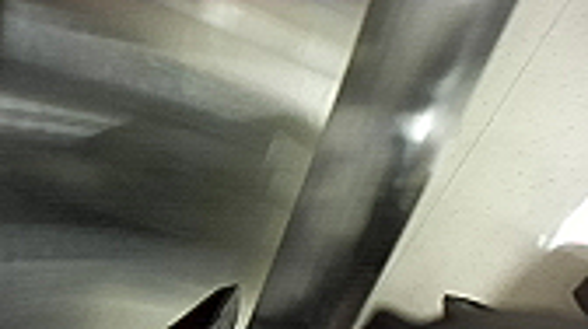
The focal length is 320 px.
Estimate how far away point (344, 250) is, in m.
0.134
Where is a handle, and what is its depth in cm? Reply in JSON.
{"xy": [369, 176], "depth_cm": 12.8}
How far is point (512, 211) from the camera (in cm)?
69.0
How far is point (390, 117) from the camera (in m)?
0.122
